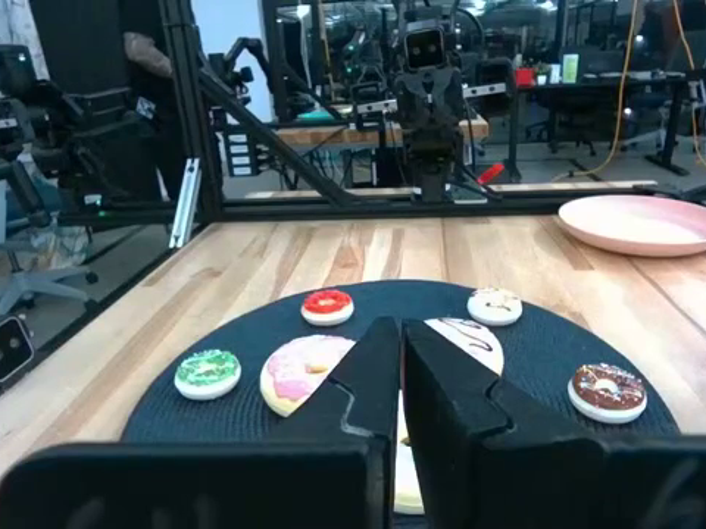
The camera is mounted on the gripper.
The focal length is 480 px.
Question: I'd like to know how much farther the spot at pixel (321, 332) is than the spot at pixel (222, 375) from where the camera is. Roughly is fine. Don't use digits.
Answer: seven centimetres

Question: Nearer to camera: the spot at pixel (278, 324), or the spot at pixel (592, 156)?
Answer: the spot at pixel (278, 324)

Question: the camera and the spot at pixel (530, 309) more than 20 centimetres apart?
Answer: yes

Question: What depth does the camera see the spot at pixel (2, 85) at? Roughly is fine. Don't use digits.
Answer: sixty-eight centimetres

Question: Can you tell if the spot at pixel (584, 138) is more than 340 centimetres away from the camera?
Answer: yes

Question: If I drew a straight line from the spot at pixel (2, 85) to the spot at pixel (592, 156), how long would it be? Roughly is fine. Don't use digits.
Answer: five hundred four centimetres

